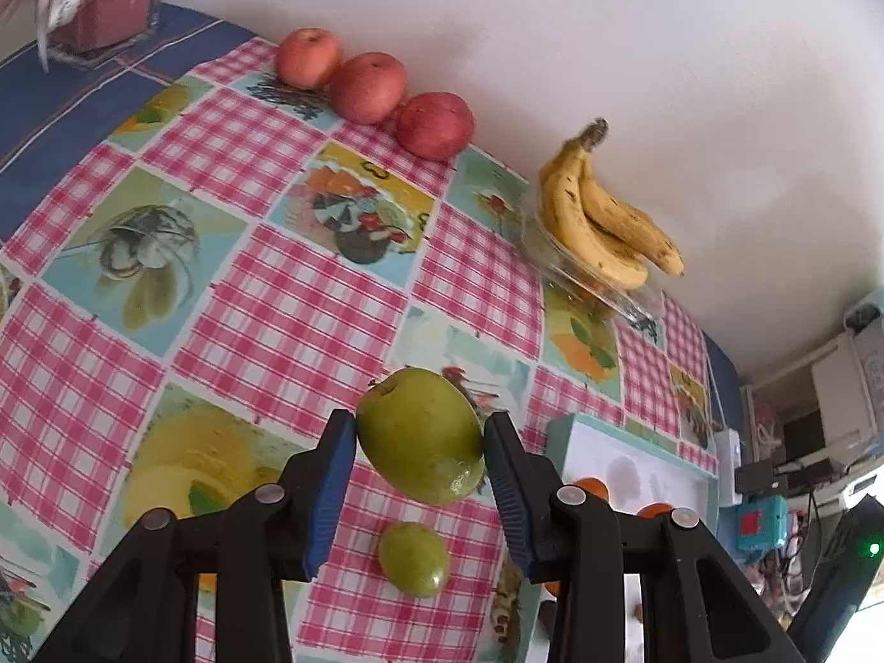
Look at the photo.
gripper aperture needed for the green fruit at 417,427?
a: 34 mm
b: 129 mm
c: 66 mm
a: 34 mm
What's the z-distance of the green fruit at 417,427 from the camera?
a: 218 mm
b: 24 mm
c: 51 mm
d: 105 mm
d: 105 mm
